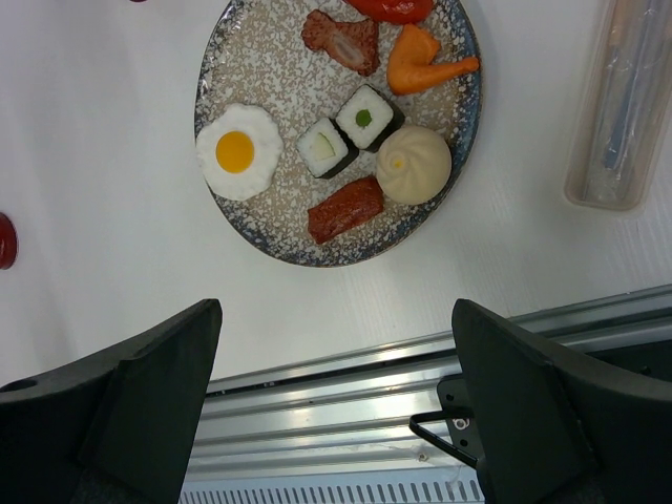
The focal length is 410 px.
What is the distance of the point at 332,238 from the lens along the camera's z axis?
0.37 meters

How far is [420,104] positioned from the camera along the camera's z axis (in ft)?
1.08

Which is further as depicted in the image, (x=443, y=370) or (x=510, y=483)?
(x=443, y=370)

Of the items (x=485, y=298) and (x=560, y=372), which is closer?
(x=560, y=372)

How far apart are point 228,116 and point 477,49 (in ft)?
0.75

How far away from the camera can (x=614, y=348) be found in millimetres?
296

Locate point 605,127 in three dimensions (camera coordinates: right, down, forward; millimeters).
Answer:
(183, -89, 280)

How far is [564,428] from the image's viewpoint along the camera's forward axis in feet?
0.25

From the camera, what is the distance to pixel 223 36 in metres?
0.39

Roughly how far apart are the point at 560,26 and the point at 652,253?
0.17 m

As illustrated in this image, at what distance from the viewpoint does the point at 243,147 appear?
389 mm

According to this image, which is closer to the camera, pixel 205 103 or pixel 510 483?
pixel 510 483

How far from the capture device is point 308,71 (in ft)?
1.20

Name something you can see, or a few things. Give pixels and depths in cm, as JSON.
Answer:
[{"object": "speckled plate", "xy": [263, 79], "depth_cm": 38.7}]

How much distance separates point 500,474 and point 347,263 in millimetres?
258

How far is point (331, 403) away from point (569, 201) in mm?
276

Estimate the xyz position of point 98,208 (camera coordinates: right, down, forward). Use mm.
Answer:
(-303, -60, 510)

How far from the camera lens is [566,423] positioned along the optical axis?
7.5 cm
